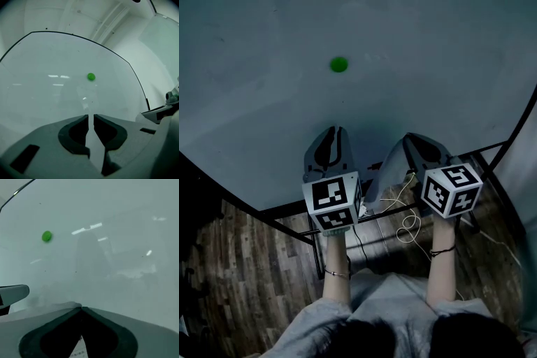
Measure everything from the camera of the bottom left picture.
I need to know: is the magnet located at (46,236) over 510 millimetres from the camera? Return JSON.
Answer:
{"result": false}
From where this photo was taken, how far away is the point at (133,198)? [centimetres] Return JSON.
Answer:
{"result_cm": 17}
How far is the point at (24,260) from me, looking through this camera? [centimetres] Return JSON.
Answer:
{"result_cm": 24}
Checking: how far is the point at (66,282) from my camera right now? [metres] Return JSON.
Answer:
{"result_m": 0.19}
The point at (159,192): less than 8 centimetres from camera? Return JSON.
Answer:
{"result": false}
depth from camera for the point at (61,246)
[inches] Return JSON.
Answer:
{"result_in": 8}
